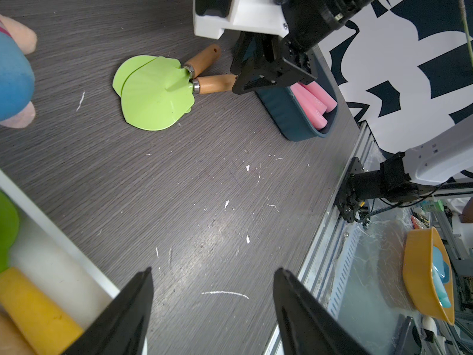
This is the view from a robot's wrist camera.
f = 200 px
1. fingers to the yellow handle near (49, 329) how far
About 0.125 m from the yellow handle near (49, 329).
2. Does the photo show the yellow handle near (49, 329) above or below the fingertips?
In the photo, the yellow handle near (49, 329) is below the fingertips.
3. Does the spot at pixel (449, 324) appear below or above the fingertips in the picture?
The spot at pixel (449, 324) appears below the fingertips in the picture.
